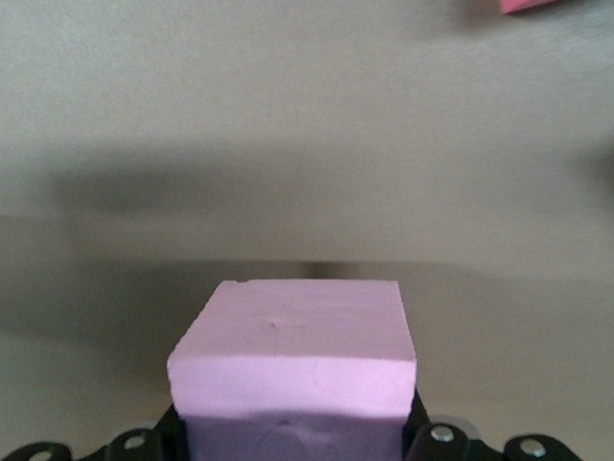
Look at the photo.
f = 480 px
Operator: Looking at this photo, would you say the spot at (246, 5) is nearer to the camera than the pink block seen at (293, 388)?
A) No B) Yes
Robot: A
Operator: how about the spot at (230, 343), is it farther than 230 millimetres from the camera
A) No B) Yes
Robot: A
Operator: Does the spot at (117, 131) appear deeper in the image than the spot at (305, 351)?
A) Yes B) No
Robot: A
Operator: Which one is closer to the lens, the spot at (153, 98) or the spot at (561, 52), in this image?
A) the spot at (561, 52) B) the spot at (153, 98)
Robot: A
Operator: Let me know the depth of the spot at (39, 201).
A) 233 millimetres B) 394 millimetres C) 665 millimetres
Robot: A
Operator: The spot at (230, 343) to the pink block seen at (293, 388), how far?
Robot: 20 millimetres
